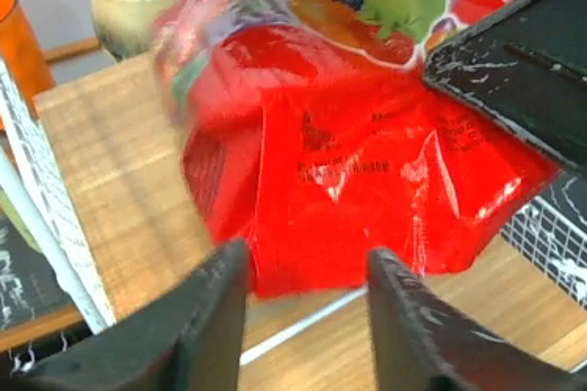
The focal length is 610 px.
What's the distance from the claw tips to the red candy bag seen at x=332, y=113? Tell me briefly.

roughly 6.6 cm

